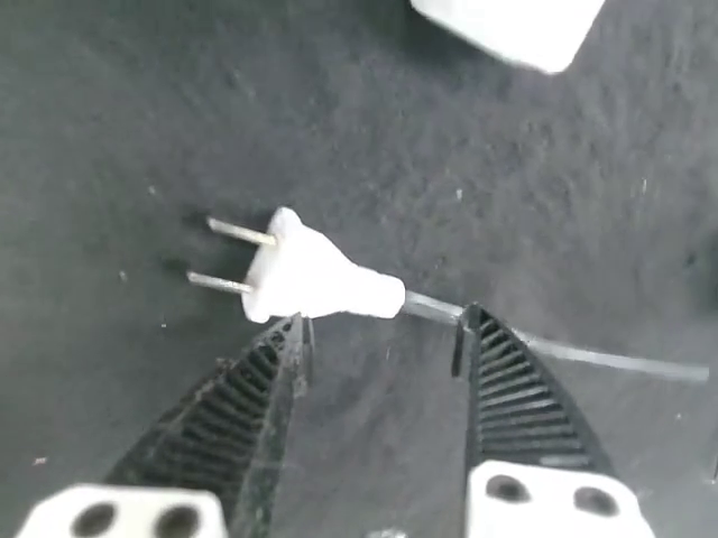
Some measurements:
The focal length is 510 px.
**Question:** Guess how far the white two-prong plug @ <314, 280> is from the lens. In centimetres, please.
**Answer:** I'd say 11.5 centimetres.

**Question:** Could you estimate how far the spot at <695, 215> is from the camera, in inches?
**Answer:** Close to 6.9 inches.

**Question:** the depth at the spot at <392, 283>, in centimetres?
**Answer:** Approximately 13.5 centimetres.

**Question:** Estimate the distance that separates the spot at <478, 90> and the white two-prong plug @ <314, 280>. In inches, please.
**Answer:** Around 2.3 inches.

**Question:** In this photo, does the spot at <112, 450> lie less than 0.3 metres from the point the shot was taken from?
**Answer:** Yes

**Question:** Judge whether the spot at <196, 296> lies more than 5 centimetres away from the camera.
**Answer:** Yes

